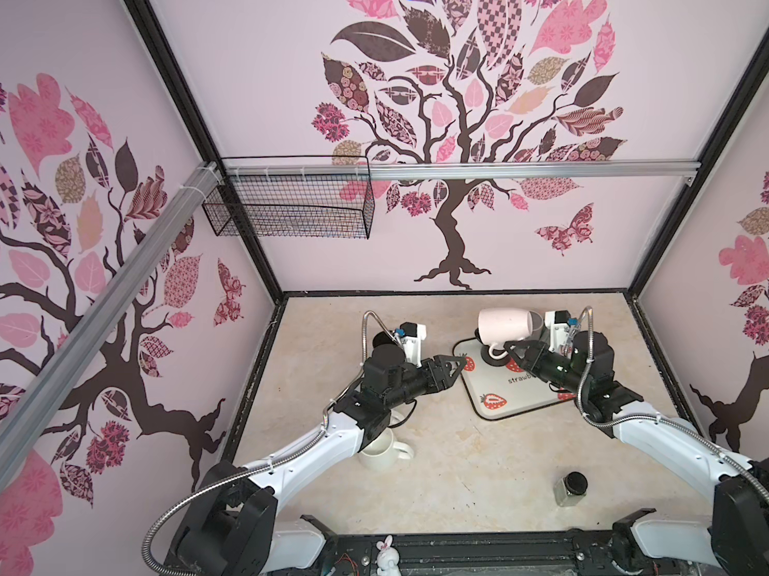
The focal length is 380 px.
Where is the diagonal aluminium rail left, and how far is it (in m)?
(37, 394), 0.501 m
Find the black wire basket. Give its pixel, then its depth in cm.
(343, 209), 83.0 cm
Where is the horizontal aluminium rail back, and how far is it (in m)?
(678, 170), 0.944 m
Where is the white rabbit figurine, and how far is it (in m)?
(388, 557), 0.734 m
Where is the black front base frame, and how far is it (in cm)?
(571, 561), 76.0 cm
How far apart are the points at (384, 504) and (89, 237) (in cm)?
72.8
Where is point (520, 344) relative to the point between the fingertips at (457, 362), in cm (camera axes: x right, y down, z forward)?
13.0, -3.8, -1.3
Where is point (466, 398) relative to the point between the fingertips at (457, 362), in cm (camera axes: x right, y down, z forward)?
3.2, 11.1, 18.2
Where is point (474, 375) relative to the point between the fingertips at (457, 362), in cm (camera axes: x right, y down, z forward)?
5.7, 6.0, 24.8
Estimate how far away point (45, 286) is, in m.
0.534
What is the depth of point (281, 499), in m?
0.460
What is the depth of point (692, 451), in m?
0.494
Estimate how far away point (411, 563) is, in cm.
76.0
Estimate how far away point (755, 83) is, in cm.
78.7
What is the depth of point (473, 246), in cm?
116.7
